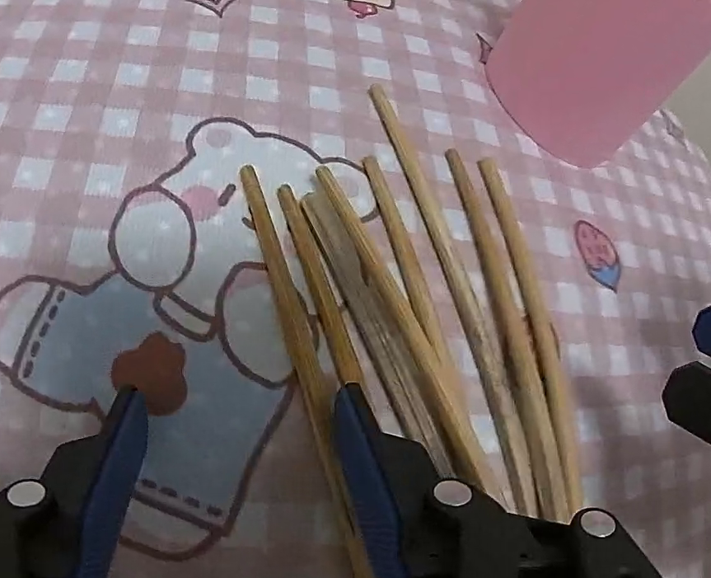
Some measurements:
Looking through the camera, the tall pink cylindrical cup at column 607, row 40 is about 16 centimeters away.
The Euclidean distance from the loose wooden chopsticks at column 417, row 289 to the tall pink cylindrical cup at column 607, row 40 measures 12 centimeters.
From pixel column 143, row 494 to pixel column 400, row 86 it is 17 centimeters.
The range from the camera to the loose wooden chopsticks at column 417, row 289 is 16 centimeters.
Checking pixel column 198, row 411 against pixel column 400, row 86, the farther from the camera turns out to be pixel column 400, row 86.
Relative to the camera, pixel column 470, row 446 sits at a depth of 14 centimeters.
